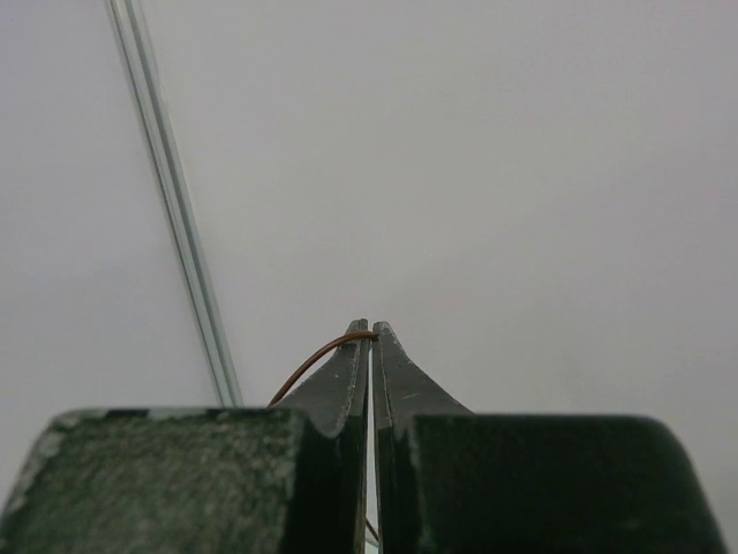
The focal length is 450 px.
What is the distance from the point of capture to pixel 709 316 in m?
0.327

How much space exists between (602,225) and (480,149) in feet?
0.378

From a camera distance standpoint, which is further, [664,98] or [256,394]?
[256,394]

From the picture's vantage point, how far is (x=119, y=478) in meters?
0.031

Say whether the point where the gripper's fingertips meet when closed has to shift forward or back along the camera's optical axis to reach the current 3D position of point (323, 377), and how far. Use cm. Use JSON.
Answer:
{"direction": "back", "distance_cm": 5.4}

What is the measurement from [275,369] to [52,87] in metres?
0.459

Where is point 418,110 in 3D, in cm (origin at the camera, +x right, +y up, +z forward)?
(3.9, 15.0, 39.8)

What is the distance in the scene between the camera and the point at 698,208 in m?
0.307

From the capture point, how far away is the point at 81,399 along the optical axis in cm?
60.4

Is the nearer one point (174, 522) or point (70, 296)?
point (174, 522)

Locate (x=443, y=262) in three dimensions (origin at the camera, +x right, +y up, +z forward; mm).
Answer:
(68, 17, 442)

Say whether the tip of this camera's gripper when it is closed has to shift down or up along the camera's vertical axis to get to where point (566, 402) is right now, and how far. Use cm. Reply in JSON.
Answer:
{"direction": "down", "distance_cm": 9.8}

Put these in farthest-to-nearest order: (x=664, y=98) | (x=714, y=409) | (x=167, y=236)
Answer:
1. (x=167, y=236)
2. (x=714, y=409)
3. (x=664, y=98)

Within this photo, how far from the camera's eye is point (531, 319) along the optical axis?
41.0 cm

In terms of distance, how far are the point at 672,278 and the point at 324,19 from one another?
1.221 ft

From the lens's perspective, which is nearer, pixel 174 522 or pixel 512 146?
pixel 174 522

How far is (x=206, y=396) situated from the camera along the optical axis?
2.528 ft

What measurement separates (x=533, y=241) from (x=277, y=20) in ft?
1.091

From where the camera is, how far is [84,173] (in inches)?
22.15

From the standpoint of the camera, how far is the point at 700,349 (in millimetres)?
338

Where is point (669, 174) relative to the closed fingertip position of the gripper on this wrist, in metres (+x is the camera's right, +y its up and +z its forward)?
(0.206, 0.090, 0.160)

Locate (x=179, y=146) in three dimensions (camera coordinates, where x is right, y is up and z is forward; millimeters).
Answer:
(-269, 185, 619)

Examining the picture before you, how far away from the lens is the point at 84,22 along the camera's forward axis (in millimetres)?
534

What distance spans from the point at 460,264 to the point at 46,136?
1.643 ft

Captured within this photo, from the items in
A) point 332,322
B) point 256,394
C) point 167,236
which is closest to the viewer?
point 332,322

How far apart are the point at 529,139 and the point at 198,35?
15.90 inches

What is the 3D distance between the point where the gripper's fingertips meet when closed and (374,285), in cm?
35.8
